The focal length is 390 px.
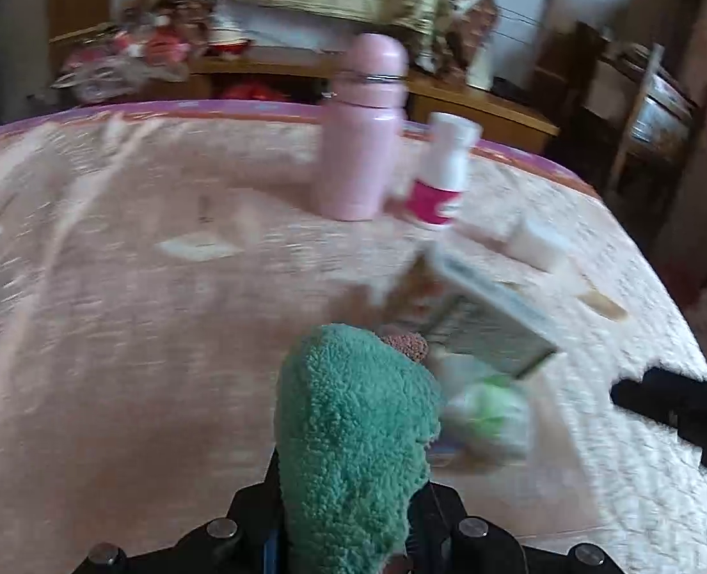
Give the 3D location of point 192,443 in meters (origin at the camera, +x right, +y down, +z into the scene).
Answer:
(-0.084, 0.079, 0.179)

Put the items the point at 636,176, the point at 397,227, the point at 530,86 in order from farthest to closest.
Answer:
the point at 530,86 → the point at 636,176 → the point at 397,227

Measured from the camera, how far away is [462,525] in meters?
0.069

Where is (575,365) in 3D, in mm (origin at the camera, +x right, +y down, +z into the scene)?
(177, 56, 271)

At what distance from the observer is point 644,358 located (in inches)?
11.79

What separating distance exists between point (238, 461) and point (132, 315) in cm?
12.8

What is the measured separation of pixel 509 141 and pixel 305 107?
38.56 inches

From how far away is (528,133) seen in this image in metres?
1.264

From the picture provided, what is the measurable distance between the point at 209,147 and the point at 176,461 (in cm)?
38.7

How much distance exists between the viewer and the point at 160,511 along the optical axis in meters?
0.148

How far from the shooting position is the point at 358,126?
29.4cm

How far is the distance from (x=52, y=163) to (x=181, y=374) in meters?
0.415

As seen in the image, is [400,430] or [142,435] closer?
[400,430]

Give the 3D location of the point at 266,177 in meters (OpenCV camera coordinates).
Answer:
(-0.089, -0.118, 0.396)

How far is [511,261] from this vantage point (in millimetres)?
360

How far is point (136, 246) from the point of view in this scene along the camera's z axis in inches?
11.25

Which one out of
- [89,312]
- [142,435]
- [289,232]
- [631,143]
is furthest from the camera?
[631,143]

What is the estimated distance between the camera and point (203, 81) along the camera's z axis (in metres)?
1.127

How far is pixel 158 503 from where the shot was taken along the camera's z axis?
0.151m

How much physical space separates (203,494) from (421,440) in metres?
0.127

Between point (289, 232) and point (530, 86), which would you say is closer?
point (289, 232)

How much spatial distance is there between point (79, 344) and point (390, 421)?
22.0 cm

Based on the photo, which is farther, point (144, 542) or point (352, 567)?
point (144, 542)
